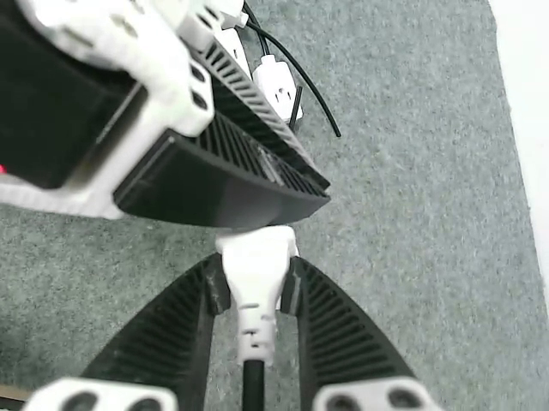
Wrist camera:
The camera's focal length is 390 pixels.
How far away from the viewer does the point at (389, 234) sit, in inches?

15.0in

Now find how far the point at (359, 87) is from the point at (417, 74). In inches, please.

3.2in

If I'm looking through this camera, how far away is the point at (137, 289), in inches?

11.2in

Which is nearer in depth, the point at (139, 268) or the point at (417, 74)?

the point at (139, 268)

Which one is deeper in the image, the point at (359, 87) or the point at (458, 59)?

the point at (458, 59)

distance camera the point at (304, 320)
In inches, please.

4.1in

